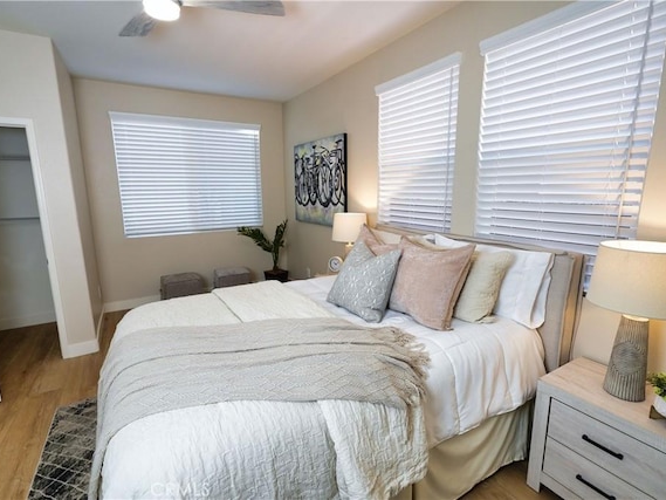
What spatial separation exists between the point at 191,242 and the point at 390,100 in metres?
2.97

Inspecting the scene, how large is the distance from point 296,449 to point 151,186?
3817 millimetres

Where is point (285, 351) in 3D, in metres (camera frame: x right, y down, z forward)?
(-0.20, 0.41, 1.34)

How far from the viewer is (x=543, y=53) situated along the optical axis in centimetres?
178

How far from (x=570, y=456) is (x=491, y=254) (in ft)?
3.18

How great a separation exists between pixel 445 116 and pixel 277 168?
2777 mm

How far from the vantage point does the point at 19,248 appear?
3.33 m

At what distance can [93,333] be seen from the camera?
2.95 meters

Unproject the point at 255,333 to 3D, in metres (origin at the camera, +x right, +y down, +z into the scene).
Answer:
(-0.36, 0.39, 1.53)

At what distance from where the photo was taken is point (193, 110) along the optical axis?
156 inches

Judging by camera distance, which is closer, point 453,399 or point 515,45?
point 453,399

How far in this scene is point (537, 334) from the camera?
5.78ft

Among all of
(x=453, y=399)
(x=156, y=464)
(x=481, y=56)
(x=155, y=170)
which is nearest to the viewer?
(x=156, y=464)

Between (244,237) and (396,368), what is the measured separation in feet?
11.9

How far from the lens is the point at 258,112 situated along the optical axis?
434 cm

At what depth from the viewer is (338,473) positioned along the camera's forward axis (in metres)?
1.09

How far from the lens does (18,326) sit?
3.43 metres

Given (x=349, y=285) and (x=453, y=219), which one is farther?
(x=453, y=219)

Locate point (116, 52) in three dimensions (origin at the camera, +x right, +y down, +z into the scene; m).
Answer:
(-1.82, -1.66, 2.76)

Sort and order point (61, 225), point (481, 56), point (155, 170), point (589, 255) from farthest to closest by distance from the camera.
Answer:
point (155, 170), point (61, 225), point (481, 56), point (589, 255)

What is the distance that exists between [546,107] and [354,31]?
147 cm

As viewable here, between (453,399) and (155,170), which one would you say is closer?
(453,399)

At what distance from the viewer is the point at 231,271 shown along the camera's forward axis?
4.17 meters
